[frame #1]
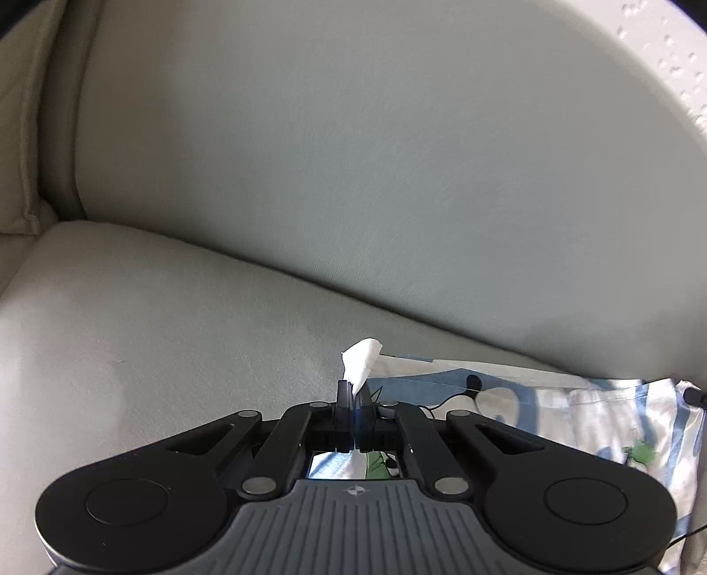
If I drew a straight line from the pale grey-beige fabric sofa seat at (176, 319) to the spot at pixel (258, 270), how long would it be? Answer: Roughly 67 mm.
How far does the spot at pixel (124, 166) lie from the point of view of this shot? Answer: Roughly 186 mm.
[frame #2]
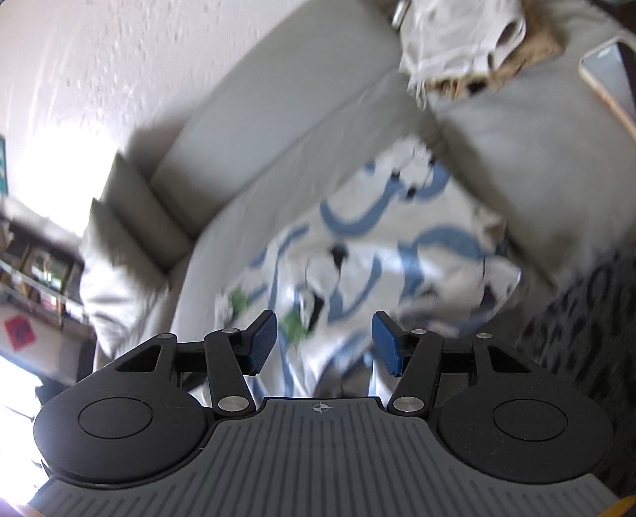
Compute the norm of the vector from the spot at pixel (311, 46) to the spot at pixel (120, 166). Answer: Roughly 805 mm.
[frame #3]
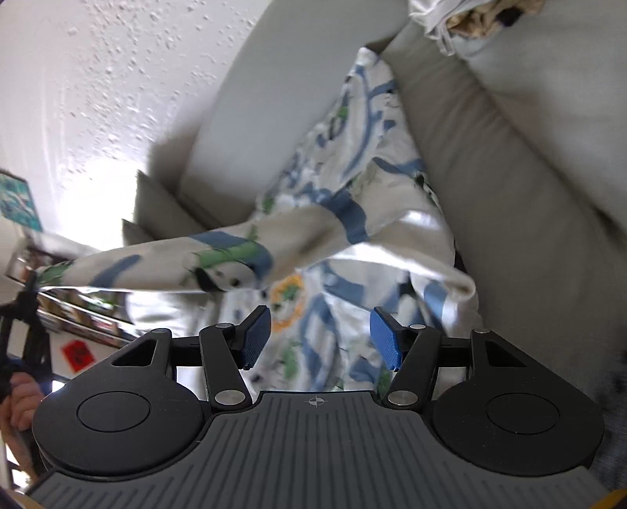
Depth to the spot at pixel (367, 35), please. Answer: Roughly 453 mm.
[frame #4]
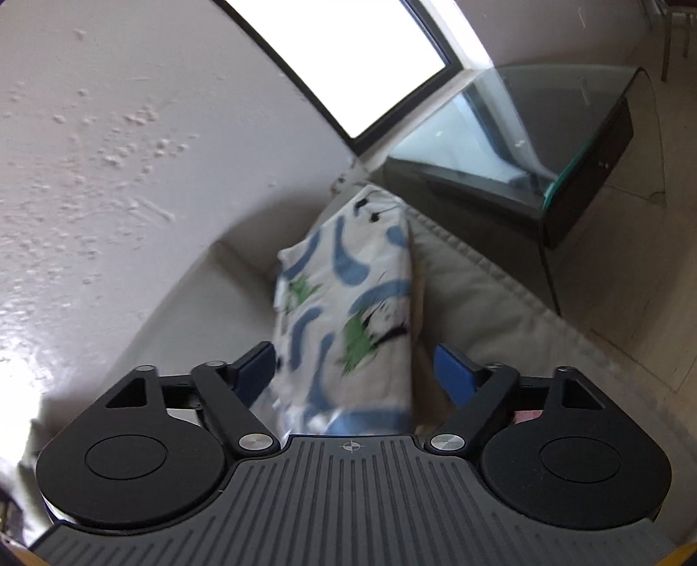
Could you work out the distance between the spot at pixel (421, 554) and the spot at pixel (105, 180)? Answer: Roughly 704 mm.
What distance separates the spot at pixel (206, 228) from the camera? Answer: Roughly 600 mm.
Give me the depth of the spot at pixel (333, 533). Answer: Roughly 37 mm.
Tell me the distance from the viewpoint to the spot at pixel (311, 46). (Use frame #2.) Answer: Roughly 573 mm.
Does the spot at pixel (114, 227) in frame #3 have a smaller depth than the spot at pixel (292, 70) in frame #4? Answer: Nope.
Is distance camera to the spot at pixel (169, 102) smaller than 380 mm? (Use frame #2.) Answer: Nope.
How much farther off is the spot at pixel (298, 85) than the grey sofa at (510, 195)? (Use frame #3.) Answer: Roughly 382 mm.
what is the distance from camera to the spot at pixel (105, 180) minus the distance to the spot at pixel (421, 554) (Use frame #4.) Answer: Roughly 432 mm.
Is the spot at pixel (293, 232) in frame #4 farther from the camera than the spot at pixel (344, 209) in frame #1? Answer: Yep.
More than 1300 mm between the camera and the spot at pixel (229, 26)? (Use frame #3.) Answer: Nope.
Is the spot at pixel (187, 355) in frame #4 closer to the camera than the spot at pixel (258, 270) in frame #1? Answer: Nope.
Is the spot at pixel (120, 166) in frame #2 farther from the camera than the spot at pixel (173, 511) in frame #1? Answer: Yep.
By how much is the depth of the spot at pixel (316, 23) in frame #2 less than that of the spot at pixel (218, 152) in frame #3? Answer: 214 mm.
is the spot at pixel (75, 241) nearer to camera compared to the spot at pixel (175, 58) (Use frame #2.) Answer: Nope.
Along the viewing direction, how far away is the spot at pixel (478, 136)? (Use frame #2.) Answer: Roughly 293 mm.
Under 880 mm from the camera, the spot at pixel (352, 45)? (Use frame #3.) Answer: Yep.
